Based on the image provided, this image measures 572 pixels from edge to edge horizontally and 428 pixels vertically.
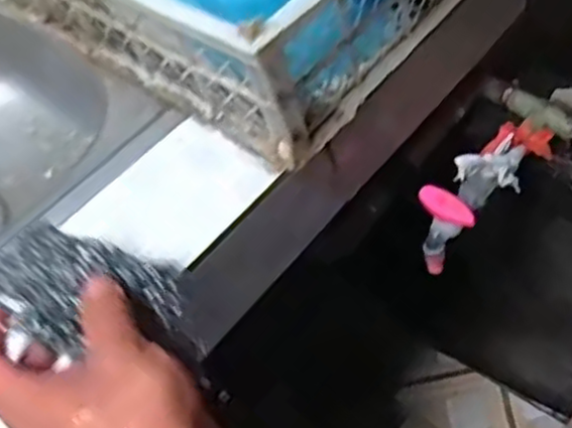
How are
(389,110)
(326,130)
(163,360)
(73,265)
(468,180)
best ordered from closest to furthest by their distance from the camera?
(163,360), (73,265), (326,130), (468,180), (389,110)

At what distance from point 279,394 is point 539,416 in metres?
0.498

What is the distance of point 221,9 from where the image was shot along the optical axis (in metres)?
0.553

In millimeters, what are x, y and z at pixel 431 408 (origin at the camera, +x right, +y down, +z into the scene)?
(286, 376, 1342)

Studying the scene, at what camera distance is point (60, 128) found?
81.0 centimetres

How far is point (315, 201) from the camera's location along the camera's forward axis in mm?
625

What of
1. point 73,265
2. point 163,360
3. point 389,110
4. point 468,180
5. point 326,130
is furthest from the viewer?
point 389,110

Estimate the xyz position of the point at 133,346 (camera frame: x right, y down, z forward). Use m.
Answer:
(-0.069, 0.063, 0.366)

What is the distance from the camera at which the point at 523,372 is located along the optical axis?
47.87 inches

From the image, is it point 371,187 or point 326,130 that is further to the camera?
point 371,187

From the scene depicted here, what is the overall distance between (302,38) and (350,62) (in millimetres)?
68

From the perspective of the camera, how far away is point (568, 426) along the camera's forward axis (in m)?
1.278

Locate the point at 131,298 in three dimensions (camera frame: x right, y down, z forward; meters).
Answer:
(-0.081, 0.045, 0.419)

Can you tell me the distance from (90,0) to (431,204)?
347mm

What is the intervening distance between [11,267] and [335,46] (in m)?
0.252

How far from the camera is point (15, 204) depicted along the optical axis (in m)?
0.773

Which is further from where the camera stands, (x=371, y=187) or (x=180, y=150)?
(x=371, y=187)

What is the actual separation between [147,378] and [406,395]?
1.096 metres

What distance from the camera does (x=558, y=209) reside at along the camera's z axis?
2.691 ft

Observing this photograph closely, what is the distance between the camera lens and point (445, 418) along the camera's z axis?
1315 millimetres

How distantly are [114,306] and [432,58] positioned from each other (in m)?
0.491

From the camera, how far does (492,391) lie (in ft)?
4.342
